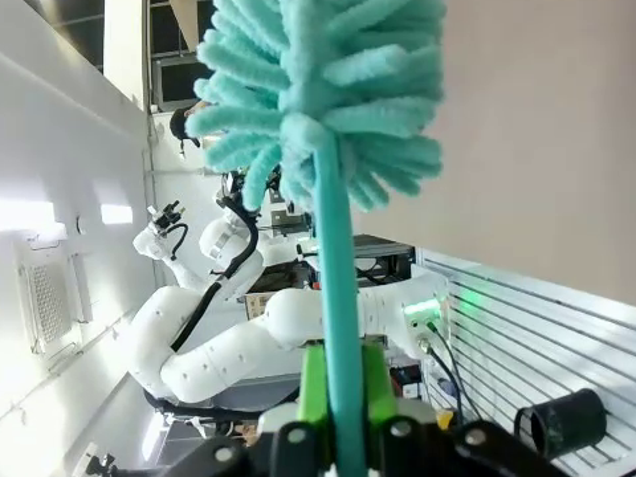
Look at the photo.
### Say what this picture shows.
A gripper with green fingers holds a fluffy teal duster in front of a white robot arm in a bright indoor room.

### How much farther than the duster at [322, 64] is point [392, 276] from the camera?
2.60 meters.

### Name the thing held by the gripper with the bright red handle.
The handle is teal, not red; it's a duster.

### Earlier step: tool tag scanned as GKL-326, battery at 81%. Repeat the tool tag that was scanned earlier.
GKL-326

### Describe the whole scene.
The view is turned sideways, with a teal duster held upright in the frame by a gripper with green fingers. Behind it are white robot arms with black cables, and a black cylindrical container sits by a white slatted surface at the right. Bright lights shine on a white ceiling along the left side, and a plain beige surface fills the upper right.

